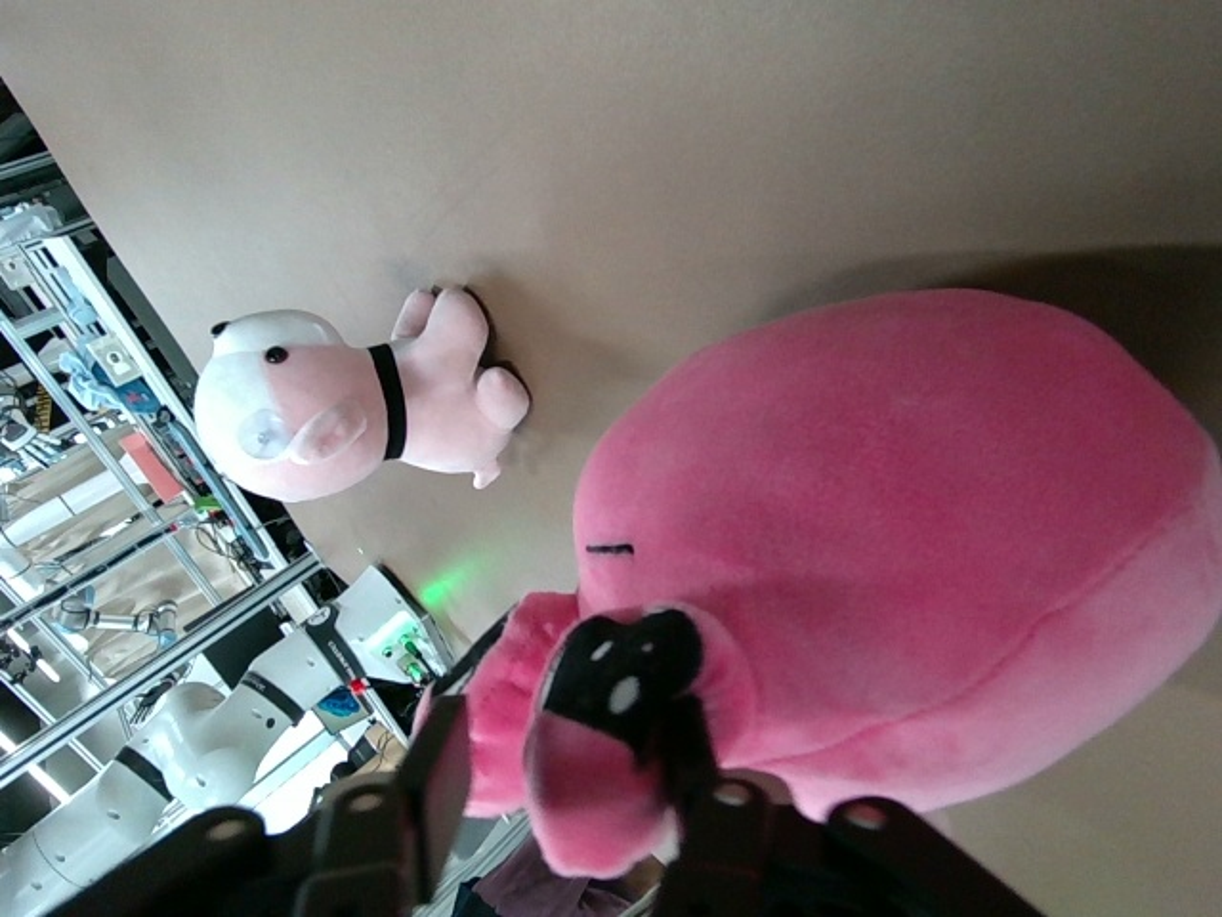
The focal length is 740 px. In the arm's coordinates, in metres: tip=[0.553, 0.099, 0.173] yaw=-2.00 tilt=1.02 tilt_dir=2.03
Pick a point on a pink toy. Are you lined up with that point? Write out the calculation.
Pink toy: pixel (302, 411)
Where the gripper would land if it went straight down: (955, 368)
Error right in the picture ~ -0.267 m
Error up in the picture ~ -0.114 m
Picture right, in the arm's axes = (cos(yaw), sin(yaw)) = (cos(-2.00), sin(-2.00)) = (-0.416, -0.909)
Picture up, in the arm's axes = (-sin(yaw), cos(yaw)) = (0.909, -0.416)
Move = error right * picture right + error up * picture up = -0.267 * (-0.416, -0.909) + (-0.114) * (0.909, -0.416) = (0.007, 0.290) m
Target = tip + move = (0.553, 0.099) + (0.007, 0.290) = (0.560, 0.389) m
Distance to move = sqrt(0.007**2 + 0.290**2) = 0.290 m
Lined up (within 0.02 m)? 0.290 >= 0.02, so no
